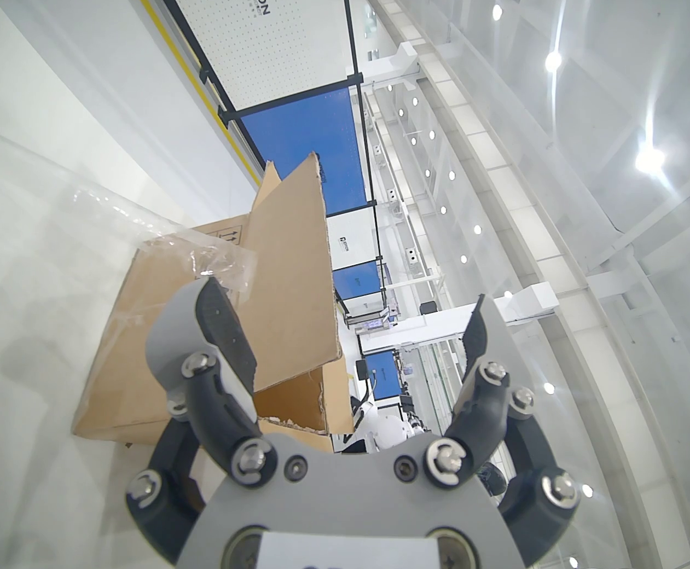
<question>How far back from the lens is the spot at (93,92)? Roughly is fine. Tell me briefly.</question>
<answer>Approximately 3 feet.</answer>
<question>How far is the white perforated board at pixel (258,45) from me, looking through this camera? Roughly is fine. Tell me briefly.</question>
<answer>About 6 feet from the camera.</answer>
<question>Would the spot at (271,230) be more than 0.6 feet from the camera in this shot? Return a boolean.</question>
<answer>true</answer>
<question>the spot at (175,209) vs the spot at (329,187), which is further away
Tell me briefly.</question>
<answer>The spot at (329,187).</answer>
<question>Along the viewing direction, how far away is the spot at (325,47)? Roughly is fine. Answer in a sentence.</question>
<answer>The depth is 6 feet.</answer>
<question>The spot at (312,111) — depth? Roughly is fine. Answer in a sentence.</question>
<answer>It's roughly 7 feet from the lens.</answer>
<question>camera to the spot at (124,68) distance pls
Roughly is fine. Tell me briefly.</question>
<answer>4 feet from the camera.</answer>
